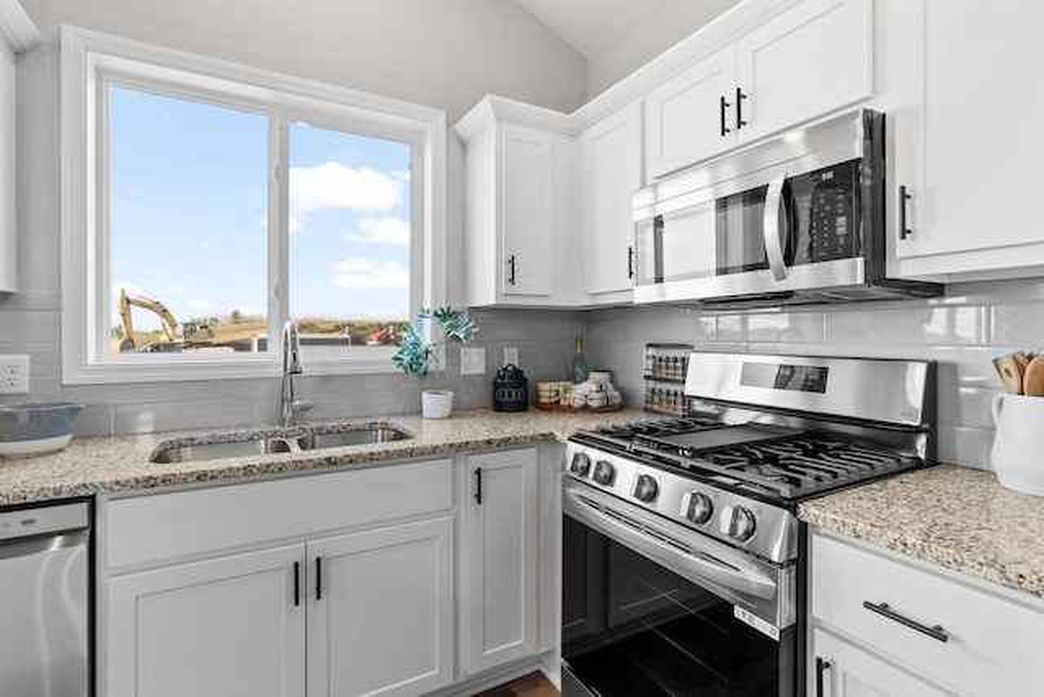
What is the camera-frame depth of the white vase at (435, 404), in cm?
225.0
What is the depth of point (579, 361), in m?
2.686
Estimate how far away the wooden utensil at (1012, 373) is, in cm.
122.7
